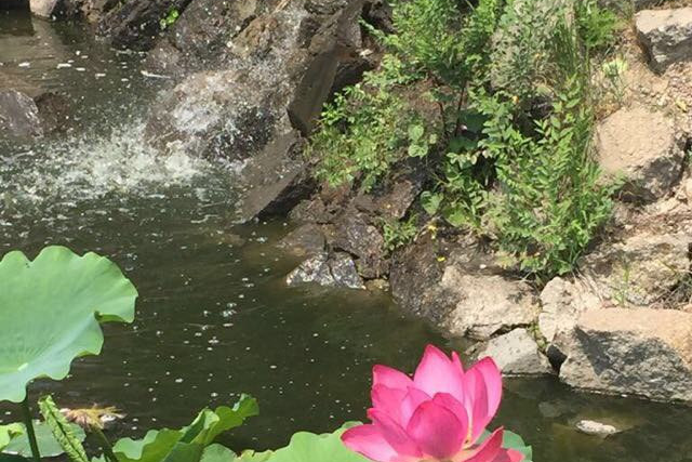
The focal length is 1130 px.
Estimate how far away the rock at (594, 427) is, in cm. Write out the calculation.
Edge pixels: (575, 423), (618, 432)
True size ≈ 15.7 cm
Size in the image = √((618 - 575)² + (432 - 423)²) = 44 px
Distance = focal length · true size / size in the image = 1130 · 15.7 / 44 = 403.2 cm
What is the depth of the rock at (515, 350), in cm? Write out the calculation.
Edge pixels: (478, 358), (547, 358)
True size ≈ 27.9 cm
Size in the image = 547 - 478 = 69 px
Distance = focal length · true size / size in the image = 1130 · 27.9 / 69 = 456.9 cm
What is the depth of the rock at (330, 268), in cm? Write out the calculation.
Edge pixels: (285, 277), (365, 282)
True size ≈ 37.6 cm
Size in the image = √((365 - 285)² + (282 - 277)²) = 80 px
Distance = focal length · true size / size in the image = 1130 · 37.6 / 80 = 531.1 cm
